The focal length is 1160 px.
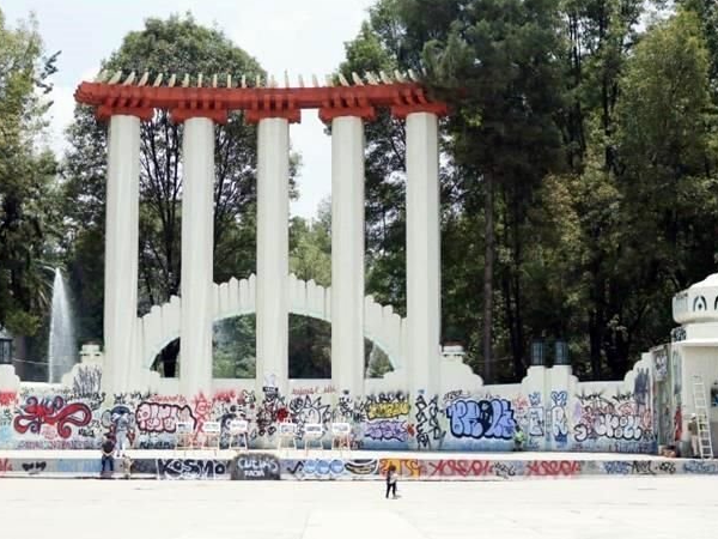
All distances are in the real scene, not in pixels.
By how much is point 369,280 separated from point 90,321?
51.5ft

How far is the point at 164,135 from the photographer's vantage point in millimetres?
61879

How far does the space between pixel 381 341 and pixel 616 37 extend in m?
17.7

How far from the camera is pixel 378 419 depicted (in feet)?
148

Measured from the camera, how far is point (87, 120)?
198 feet

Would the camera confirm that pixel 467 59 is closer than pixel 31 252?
Yes

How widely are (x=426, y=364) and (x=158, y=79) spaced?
15.9m

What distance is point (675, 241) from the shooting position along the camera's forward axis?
47.9 meters

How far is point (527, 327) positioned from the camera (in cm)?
5729

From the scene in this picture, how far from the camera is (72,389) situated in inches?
1802

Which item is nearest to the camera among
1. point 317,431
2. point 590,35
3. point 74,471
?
point 74,471

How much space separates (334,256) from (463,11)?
38.4 feet

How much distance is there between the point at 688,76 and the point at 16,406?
2927cm

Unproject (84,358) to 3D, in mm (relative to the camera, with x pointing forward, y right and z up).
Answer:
(46573, -11194, -3632)

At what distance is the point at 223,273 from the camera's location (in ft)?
204

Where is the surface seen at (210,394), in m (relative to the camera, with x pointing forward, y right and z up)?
(45.55, -5.90, -4.95)

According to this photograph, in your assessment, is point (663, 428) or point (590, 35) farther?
point (590, 35)

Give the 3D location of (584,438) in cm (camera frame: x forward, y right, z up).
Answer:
(4485, 859, -647)

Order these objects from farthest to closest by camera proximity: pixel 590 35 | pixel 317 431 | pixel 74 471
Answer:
pixel 590 35
pixel 317 431
pixel 74 471

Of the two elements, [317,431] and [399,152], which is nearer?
[317,431]

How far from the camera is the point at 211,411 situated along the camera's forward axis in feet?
147

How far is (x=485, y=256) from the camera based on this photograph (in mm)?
51700

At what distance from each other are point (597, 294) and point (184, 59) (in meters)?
25.2
